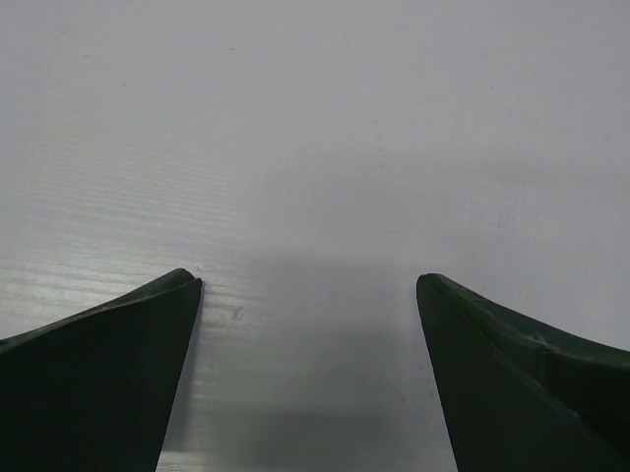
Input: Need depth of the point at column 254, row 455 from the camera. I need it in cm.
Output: About 14.3 centimeters
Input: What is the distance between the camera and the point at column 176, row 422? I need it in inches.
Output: About 5.6 inches
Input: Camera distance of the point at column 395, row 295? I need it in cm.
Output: About 16.9 centimeters
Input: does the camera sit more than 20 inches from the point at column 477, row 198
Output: Nope
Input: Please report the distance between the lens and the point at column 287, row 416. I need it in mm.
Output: About 149 millimeters
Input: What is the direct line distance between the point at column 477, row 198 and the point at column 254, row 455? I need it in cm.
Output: About 15.2 centimeters
